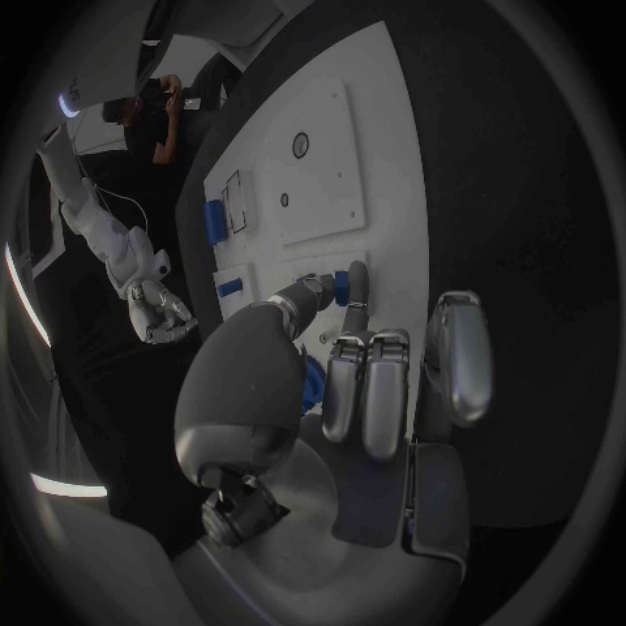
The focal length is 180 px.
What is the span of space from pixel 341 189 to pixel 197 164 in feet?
1.356

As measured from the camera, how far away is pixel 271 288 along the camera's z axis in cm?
22.9

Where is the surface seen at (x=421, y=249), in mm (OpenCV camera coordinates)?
(78, -37, 112)

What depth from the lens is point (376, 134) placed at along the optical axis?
0.106 metres

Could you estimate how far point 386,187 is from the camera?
11.4cm

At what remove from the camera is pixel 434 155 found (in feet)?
0.287

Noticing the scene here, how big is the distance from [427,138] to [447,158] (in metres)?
0.019

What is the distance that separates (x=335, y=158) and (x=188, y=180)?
487 millimetres

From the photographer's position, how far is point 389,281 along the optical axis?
0.135 metres

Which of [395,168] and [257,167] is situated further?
[257,167]

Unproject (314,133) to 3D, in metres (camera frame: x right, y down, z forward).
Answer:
(0.000, -0.130, 0.128)

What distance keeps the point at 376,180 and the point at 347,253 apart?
0.176ft

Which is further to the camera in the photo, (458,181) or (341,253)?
(341,253)

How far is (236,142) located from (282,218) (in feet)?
0.493

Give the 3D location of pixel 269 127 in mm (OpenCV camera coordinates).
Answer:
(-54, -177, 161)

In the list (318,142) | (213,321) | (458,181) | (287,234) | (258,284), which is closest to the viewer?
(458,181)

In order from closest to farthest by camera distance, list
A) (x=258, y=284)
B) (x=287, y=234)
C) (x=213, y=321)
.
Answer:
(x=287, y=234) → (x=258, y=284) → (x=213, y=321)

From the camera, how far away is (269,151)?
0.539 feet

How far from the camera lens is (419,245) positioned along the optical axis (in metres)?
0.113

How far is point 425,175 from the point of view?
0.315 ft

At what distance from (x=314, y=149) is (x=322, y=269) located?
9.1 centimetres

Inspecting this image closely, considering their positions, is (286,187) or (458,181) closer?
(458,181)

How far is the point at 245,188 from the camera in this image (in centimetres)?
19.6
